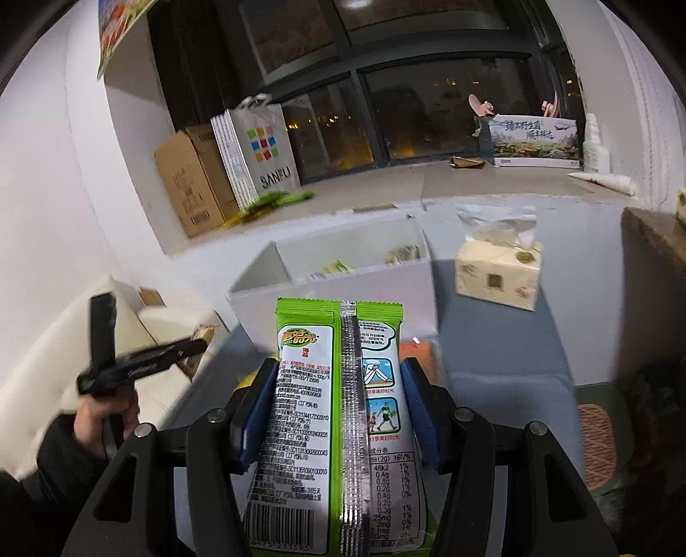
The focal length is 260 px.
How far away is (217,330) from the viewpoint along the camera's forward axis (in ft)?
3.04

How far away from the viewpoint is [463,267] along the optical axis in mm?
361

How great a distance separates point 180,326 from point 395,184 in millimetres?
930

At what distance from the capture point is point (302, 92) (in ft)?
2.76

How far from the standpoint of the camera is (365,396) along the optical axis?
0.10 meters

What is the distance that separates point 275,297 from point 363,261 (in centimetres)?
22.2

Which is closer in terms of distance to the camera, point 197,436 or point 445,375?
point 197,436

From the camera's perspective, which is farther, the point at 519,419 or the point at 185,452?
the point at 519,419

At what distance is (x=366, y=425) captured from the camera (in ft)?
0.29

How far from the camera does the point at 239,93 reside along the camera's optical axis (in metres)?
1.09

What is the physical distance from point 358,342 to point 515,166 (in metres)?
0.77

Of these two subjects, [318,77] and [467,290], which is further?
[318,77]

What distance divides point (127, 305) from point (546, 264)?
162.0 cm

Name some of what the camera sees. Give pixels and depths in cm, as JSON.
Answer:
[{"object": "white storage box", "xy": [343, 283], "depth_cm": 31.7}, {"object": "tissue pack", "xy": [497, 274], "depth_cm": 32.6}, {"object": "cardboard box", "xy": [193, 180], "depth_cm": 76.8}, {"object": "SANFU bag", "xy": [257, 154], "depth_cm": 85.0}]

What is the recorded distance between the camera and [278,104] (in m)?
0.87

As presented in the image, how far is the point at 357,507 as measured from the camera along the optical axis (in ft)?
0.21

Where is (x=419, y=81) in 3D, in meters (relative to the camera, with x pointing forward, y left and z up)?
(0.688, -0.299, 0.785)

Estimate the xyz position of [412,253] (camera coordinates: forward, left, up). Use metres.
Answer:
(0.451, -0.132, 0.076)
